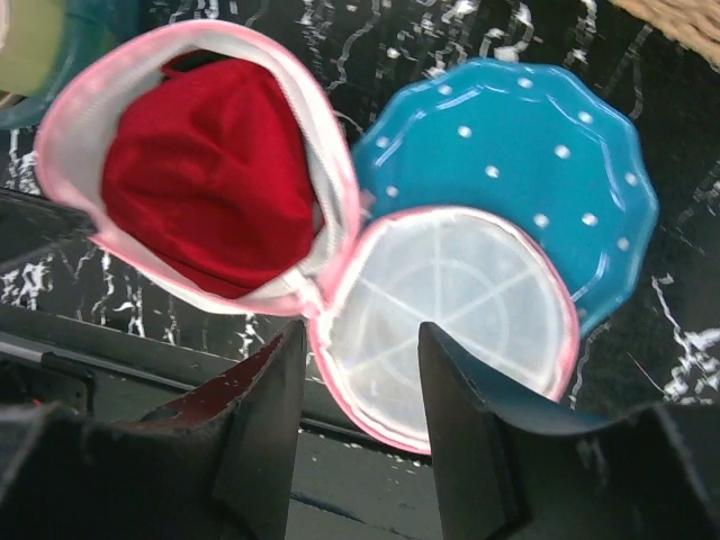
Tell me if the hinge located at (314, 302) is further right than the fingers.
No.

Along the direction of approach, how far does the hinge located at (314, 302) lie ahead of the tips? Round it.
9 centimeters.

